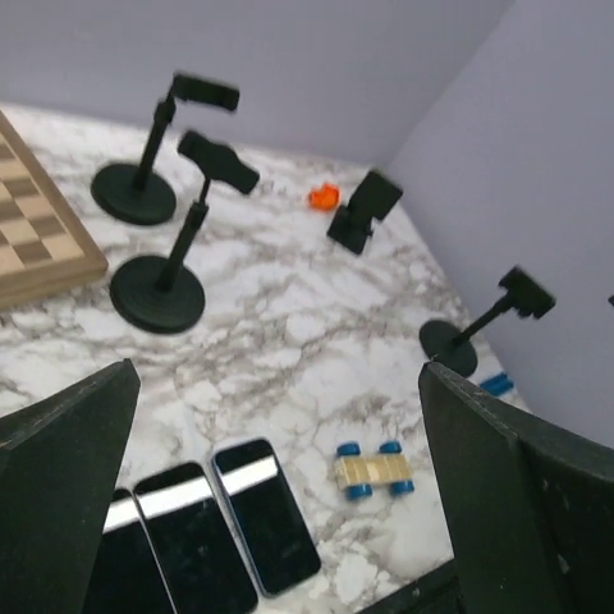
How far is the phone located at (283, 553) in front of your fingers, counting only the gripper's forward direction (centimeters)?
5.1cm

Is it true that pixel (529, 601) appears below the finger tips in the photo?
yes

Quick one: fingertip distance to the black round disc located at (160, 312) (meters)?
0.448m

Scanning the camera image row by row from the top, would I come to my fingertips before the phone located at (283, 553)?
yes

